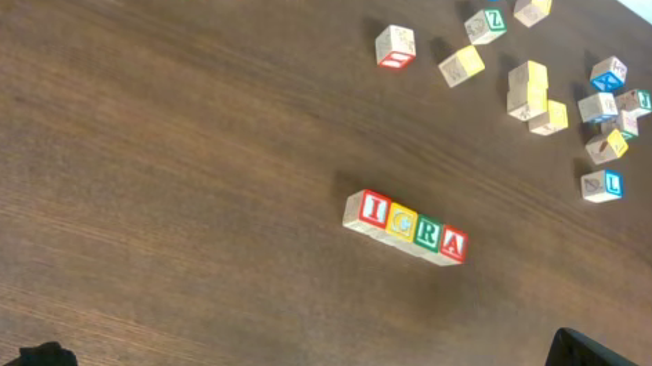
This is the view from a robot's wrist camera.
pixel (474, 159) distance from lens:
52.1 cm
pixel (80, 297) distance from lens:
30.9 cm
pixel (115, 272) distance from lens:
32.3 cm
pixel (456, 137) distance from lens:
51.7 cm
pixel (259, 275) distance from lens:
37.3 cm
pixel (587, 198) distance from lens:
59.2 cm
